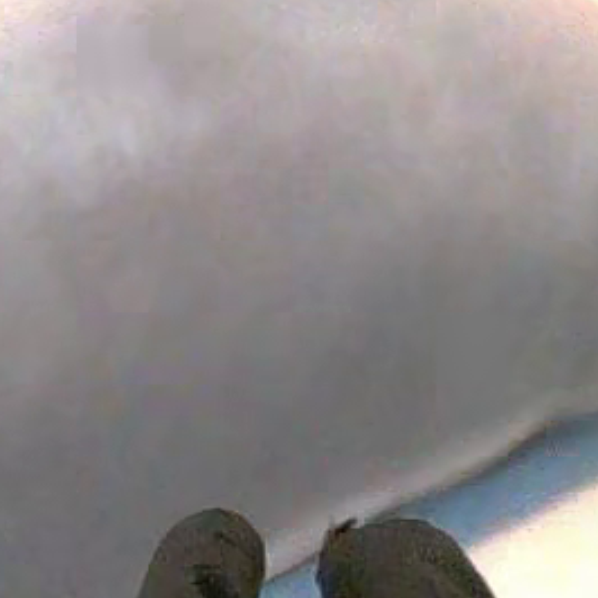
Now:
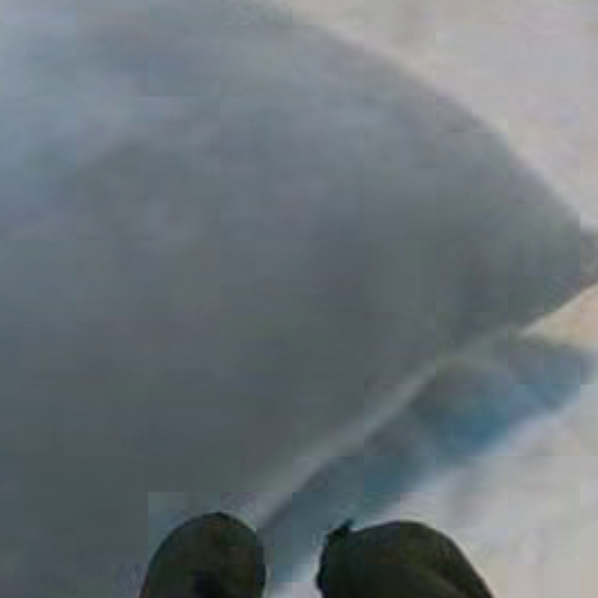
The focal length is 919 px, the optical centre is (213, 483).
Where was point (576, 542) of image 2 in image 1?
out of view
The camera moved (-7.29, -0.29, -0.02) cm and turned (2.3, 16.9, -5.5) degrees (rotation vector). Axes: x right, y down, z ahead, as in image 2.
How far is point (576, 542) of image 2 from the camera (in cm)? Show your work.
In image 1: out of view, so can't triangulate
Depth by eye ≈ 26.2 cm
